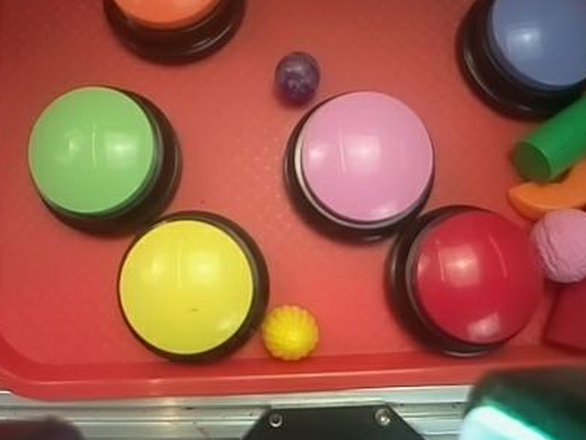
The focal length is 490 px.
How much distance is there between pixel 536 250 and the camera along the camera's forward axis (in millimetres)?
267

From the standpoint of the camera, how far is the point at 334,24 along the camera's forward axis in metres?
0.307

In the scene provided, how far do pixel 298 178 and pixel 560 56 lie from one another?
0.162 m

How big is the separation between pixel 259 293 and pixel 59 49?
19.5 cm

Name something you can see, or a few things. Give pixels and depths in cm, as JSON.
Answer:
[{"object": "small dark purple ball", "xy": [299, 75], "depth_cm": 27.7}, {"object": "green cylinder", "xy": [569, 136], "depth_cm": 27.1}, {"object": "purple button", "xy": [541, 33], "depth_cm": 27.5}, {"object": "pink button", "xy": [362, 161], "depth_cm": 26.1}, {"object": "pink ridged ball", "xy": [569, 246], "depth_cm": 26.0}, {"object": "green button", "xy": [99, 155], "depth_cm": 25.8}]

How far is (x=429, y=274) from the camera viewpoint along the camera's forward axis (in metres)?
0.254

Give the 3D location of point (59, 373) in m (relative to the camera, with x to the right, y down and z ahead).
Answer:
(-0.132, 0.085, 0.262)

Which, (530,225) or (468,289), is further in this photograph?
(530,225)

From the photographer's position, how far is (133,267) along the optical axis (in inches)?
9.74

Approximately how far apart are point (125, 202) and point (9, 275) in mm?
89

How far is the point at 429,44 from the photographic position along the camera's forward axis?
1.005ft

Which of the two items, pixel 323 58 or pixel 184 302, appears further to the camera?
pixel 323 58

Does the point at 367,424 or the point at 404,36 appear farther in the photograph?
the point at 404,36

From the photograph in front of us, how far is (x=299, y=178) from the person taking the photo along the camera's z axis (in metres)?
0.264

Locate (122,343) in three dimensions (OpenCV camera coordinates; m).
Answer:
(-0.098, 0.070, 0.271)

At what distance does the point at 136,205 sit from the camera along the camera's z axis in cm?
26.6

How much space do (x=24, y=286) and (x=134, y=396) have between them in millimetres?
93

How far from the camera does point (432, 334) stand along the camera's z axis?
260 millimetres
